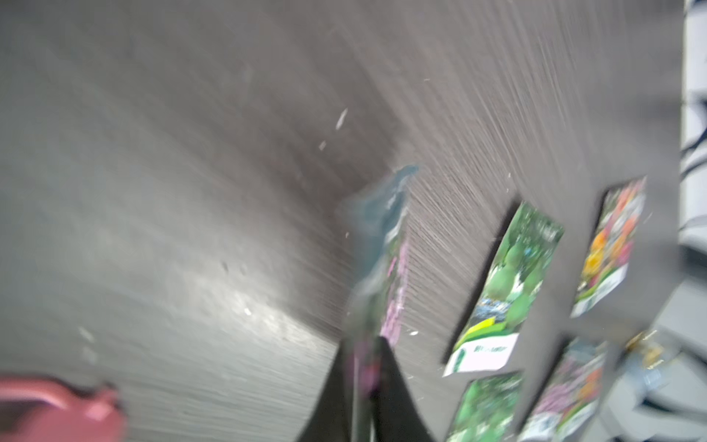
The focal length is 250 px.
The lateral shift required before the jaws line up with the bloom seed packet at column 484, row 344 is 13.1 cm right.
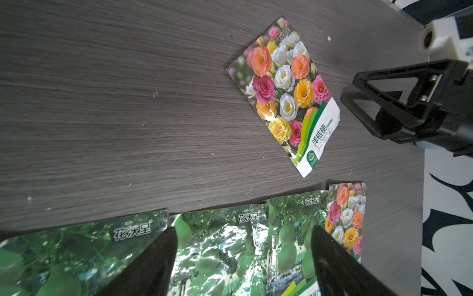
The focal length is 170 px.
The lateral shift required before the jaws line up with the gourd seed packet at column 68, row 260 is 12.9 cm left.
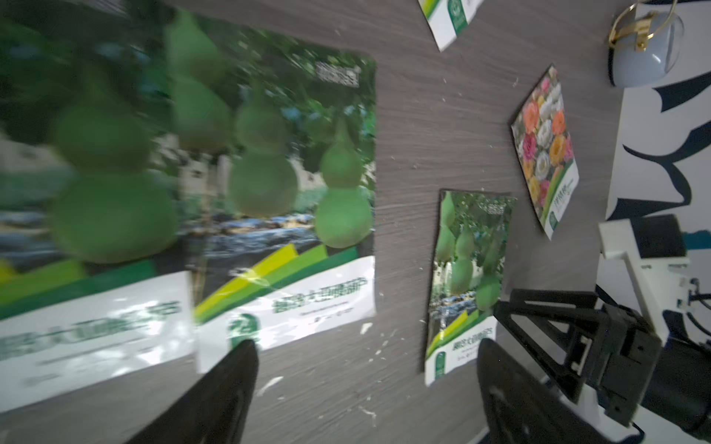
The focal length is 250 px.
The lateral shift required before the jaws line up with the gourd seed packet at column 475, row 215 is 11.3 cm right.
